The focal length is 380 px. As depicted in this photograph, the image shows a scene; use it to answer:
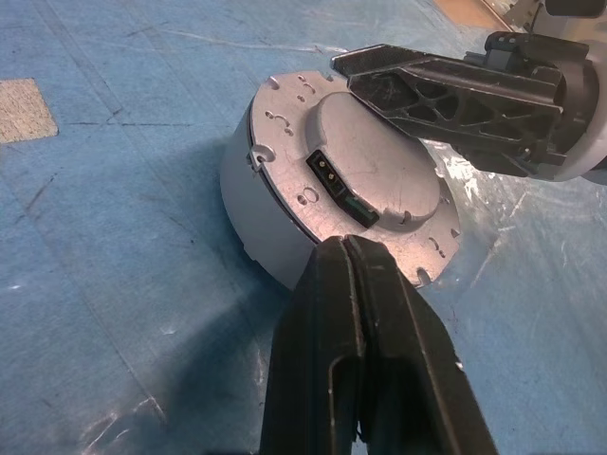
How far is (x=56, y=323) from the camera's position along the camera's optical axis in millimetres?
90

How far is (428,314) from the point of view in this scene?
0.068 meters

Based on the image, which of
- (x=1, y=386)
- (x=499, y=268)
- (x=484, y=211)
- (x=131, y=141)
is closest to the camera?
(x=1, y=386)

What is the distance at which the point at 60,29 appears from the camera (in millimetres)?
140

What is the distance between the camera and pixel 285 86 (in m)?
0.131

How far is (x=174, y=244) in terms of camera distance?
0.386 feet

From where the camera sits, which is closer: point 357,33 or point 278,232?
point 278,232

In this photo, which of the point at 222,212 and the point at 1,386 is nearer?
the point at 1,386

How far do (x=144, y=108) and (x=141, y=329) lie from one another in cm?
8.5

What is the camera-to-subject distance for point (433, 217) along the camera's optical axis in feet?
0.434

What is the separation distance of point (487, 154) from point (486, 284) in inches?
3.54

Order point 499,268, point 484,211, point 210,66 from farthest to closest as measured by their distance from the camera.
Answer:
point 484,211, point 499,268, point 210,66

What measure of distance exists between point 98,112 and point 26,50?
0.105 feet

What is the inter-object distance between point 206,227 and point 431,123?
3.46 inches

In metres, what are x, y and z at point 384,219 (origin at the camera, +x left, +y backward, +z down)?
(-0.024, -0.114, -0.003)

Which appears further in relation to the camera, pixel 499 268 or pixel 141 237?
pixel 499 268

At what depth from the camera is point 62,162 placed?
0.370 feet

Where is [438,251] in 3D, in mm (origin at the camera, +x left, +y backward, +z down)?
(-45, -126, 8)

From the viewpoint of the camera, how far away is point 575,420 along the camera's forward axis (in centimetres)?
18.7

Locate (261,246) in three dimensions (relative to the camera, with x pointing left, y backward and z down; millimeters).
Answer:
(14, -117, 6)

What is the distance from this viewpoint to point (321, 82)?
142mm

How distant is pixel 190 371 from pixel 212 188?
65 millimetres

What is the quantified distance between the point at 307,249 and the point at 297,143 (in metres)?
0.035
